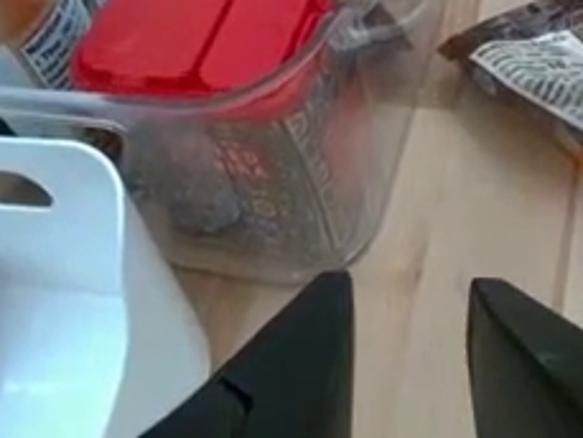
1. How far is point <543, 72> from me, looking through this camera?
I'd estimate 255mm.
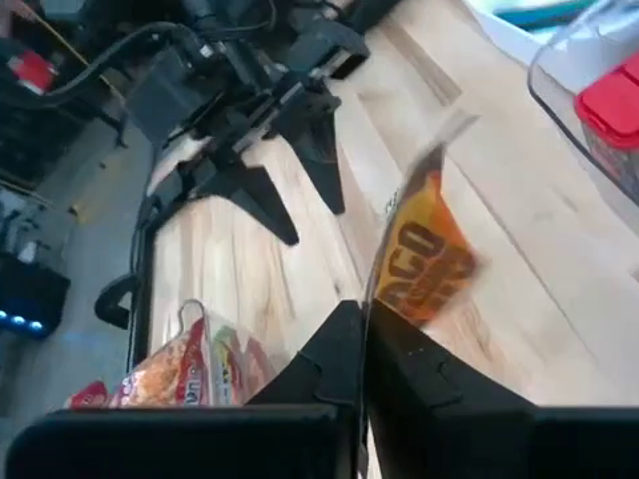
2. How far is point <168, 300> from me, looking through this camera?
I'd estimate 599mm.
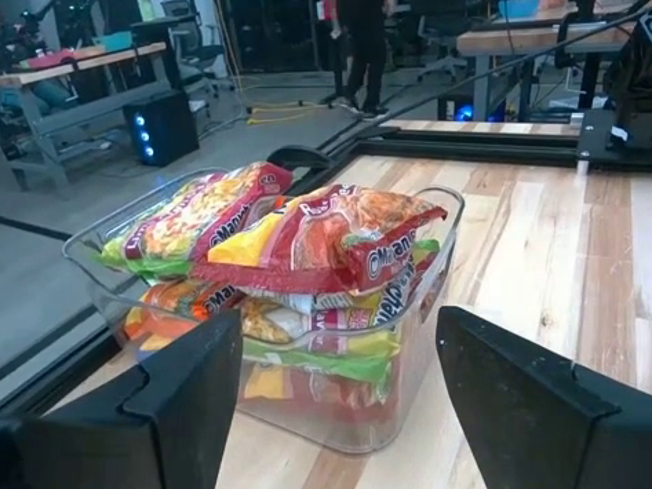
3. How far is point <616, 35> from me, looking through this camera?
I'd estimate 1470mm.
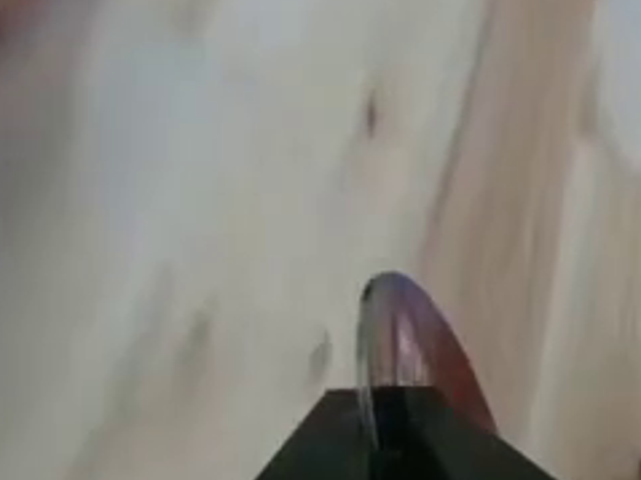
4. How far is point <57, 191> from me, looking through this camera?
I'd estimate 183mm.
